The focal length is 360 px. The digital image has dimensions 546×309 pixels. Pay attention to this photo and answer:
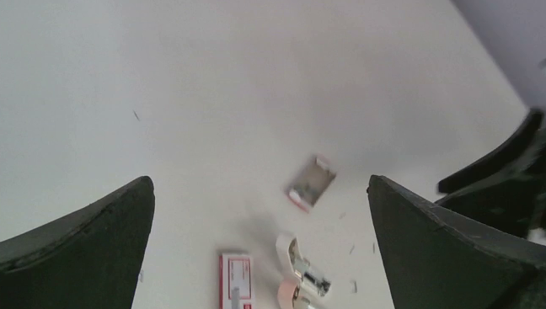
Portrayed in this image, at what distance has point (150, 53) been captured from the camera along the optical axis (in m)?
0.520

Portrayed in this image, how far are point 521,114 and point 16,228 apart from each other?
867mm

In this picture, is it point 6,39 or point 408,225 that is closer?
point 408,225

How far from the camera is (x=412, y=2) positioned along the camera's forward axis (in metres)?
0.793

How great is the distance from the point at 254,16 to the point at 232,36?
2.71 inches

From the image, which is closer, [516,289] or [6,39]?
[516,289]

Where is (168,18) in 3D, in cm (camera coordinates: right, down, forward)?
(-16.4, -21.5, 56.0)

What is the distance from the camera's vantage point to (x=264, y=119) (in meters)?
0.531

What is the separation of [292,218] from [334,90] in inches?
9.39

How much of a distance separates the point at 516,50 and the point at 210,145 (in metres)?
0.727

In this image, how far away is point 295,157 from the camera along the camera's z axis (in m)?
0.519

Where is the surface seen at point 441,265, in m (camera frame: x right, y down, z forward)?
(0.041, 0.027, 0.091)

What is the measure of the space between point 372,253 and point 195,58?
37.5cm

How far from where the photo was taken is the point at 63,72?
0.465 m

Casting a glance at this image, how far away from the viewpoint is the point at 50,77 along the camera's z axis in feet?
1.497

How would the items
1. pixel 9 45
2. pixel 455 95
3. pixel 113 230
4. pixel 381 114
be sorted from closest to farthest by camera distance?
pixel 113 230, pixel 9 45, pixel 381 114, pixel 455 95

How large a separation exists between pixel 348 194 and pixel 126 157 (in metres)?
0.301

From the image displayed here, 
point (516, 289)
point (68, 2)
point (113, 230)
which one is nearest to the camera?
point (516, 289)

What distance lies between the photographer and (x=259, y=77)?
56.3cm

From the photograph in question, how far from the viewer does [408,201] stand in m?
0.112

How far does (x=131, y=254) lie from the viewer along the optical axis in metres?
0.121

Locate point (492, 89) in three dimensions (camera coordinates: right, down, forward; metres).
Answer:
(0.449, -0.133, 0.741)

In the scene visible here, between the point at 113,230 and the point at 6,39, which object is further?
the point at 6,39
